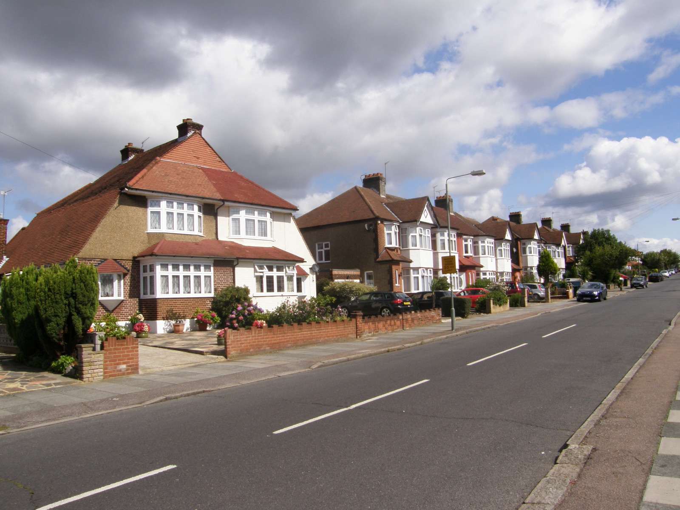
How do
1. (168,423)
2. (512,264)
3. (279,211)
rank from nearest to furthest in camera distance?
(168,423) < (279,211) < (512,264)

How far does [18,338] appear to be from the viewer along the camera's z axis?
12.6 metres

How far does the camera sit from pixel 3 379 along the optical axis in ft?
36.0

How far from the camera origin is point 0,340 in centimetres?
1566

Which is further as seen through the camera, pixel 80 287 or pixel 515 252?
pixel 515 252

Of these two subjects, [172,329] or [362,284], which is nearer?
[172,329]

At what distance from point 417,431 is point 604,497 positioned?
2432 millimetres

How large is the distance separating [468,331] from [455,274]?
2758 cm

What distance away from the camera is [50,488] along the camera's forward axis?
16.0 ft

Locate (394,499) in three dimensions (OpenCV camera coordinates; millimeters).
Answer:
(482, 2171, 4359)

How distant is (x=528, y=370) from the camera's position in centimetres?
1052

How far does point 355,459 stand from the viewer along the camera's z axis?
5.38m

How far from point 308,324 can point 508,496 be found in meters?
12.8

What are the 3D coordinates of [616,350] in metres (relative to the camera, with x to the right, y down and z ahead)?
(7.36, 2.56, 13.08)

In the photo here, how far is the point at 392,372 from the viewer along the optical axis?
436 inches

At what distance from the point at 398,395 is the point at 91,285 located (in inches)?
306

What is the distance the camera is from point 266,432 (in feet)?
21.5

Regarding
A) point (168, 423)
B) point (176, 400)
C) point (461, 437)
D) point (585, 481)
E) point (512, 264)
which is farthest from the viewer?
point (512, 264)

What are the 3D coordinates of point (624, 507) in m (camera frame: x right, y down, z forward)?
(2.40, 2.13, 4.13)

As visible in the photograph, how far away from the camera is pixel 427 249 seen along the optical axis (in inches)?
1622

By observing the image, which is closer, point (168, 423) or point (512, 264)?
point (168, 423)

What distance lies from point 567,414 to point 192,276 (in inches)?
718

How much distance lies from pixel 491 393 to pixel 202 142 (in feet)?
81.0
